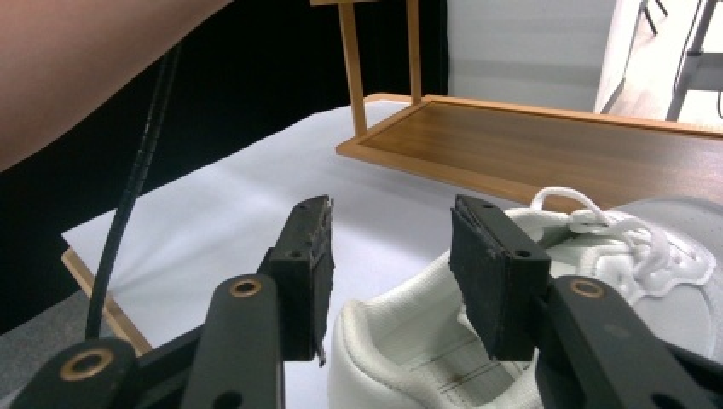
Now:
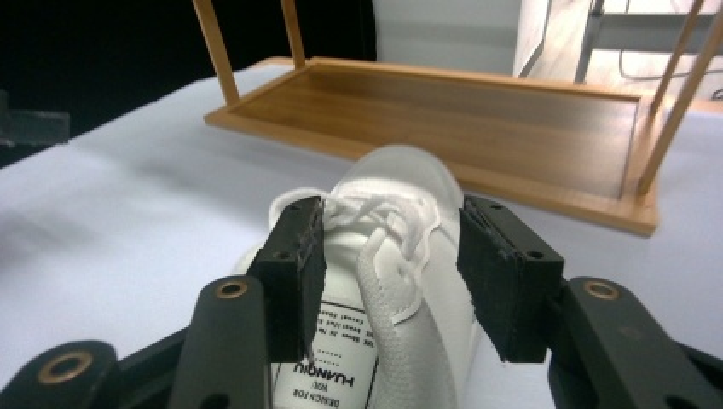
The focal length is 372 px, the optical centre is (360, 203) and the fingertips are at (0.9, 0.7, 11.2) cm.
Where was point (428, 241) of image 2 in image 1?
[676, 286]
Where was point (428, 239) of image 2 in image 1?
[677, 285]
